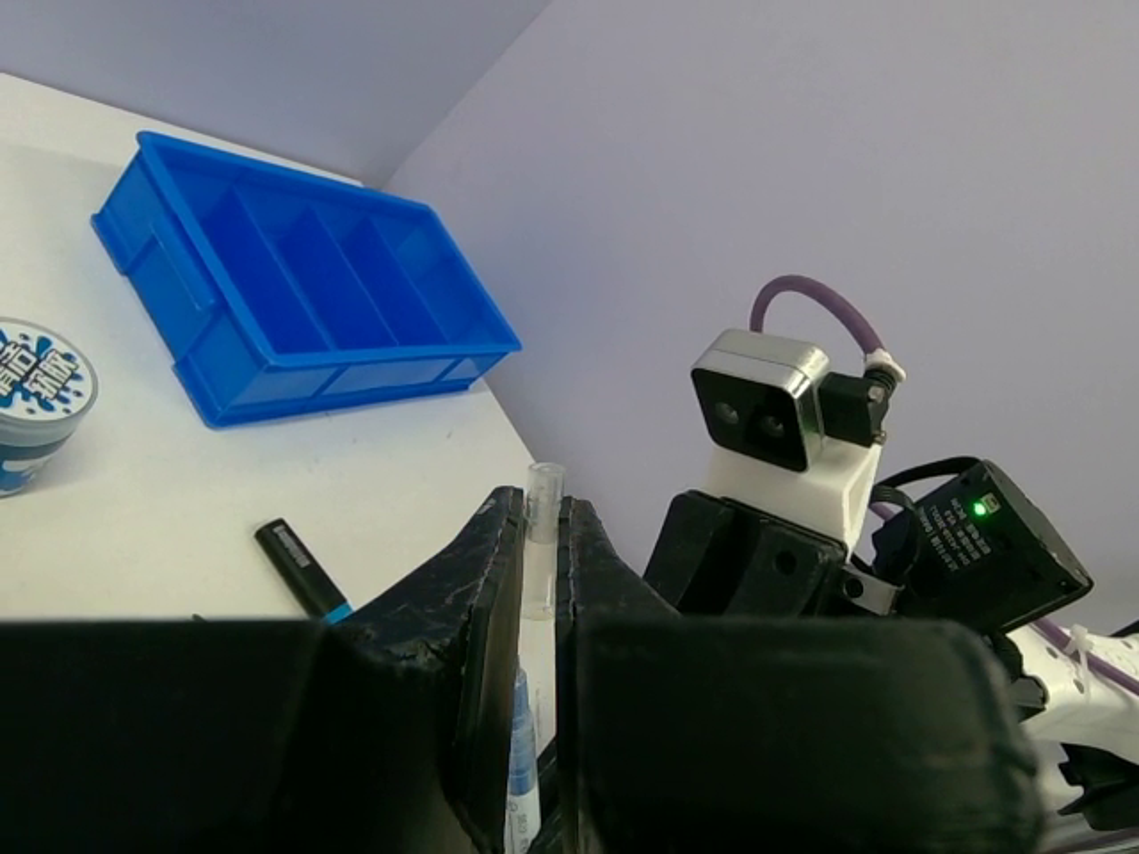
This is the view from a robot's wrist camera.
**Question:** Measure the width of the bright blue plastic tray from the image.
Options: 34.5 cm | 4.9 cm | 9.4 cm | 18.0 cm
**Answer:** 34.5 cm

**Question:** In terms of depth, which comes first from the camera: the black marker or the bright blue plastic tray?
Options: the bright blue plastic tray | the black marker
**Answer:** the black marker

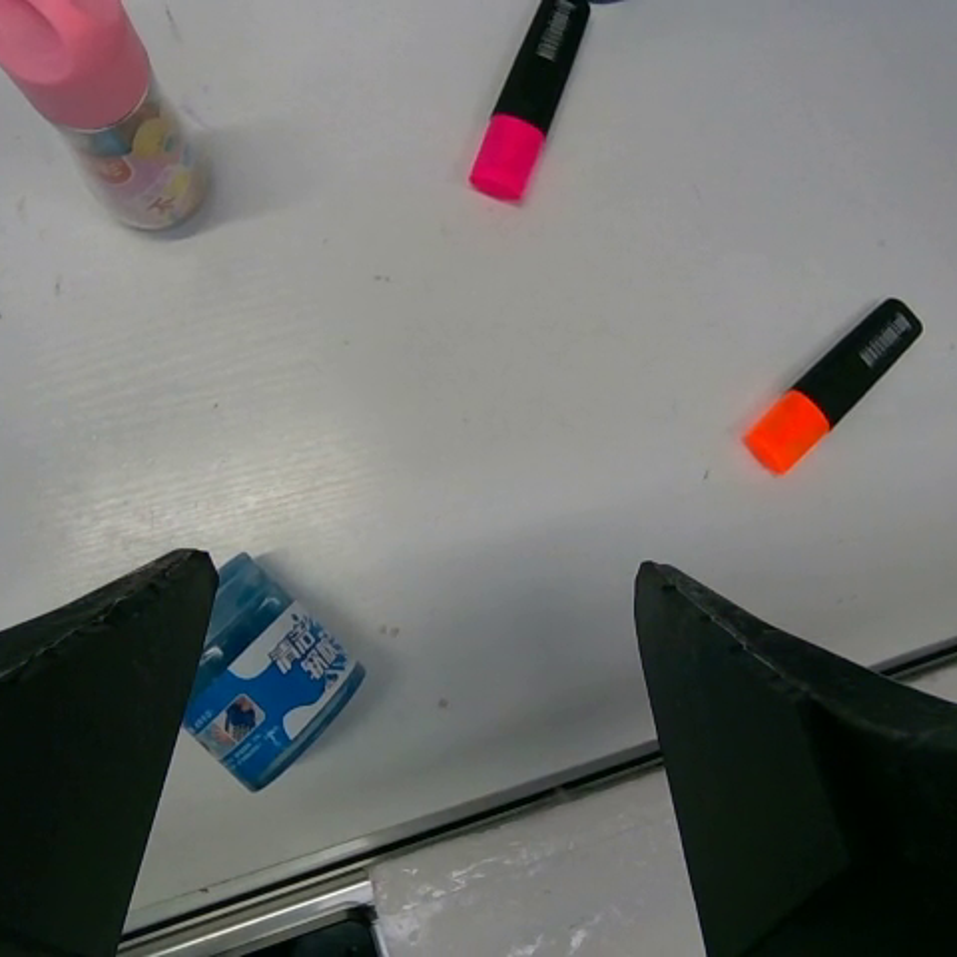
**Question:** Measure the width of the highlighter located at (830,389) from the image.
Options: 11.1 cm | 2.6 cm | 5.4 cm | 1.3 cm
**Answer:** 2.6 cm

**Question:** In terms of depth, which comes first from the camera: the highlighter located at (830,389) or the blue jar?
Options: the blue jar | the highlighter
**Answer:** the blue jar

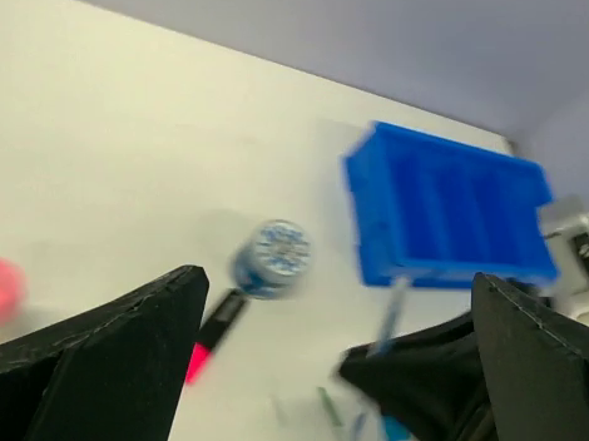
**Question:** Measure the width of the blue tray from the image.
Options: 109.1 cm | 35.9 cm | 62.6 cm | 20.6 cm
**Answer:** 20.6 cm

